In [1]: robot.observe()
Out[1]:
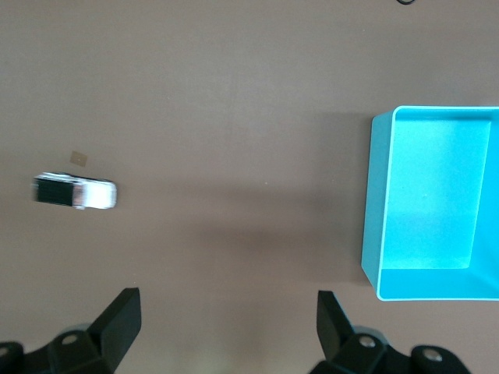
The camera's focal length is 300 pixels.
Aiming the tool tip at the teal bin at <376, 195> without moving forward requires 23 cm to the right and 1 cm up.
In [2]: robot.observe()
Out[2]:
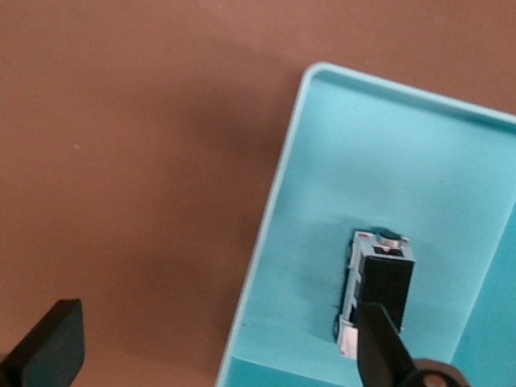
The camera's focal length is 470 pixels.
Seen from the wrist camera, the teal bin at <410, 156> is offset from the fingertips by 16 cm to the right.
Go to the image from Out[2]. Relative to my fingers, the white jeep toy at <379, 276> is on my right.
